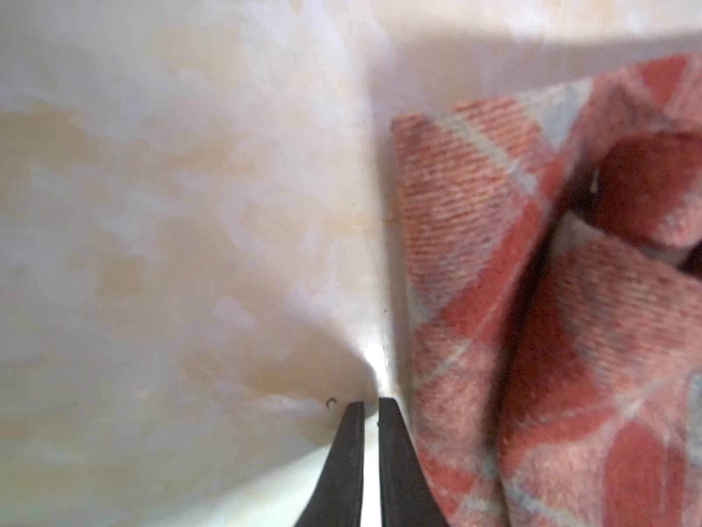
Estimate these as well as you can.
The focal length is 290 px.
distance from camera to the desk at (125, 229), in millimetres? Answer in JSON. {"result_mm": 68}
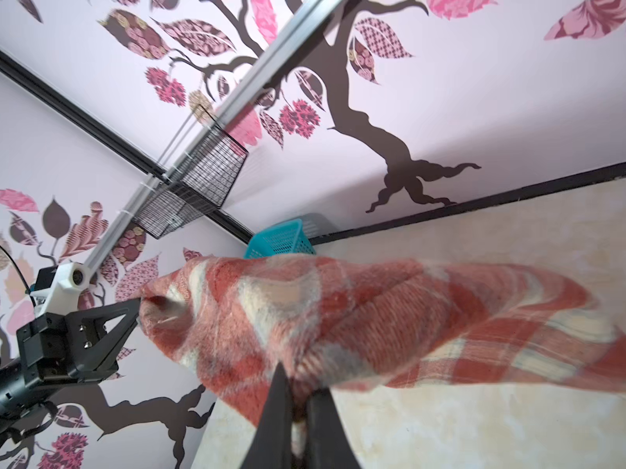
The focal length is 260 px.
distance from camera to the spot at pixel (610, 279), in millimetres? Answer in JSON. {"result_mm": 341}
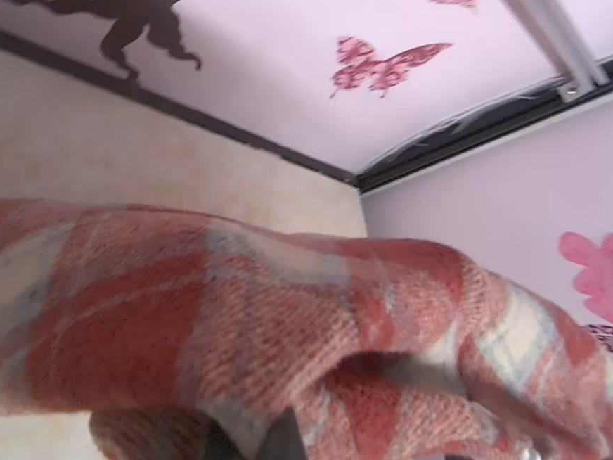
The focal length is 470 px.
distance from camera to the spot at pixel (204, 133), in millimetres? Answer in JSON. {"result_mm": 643}
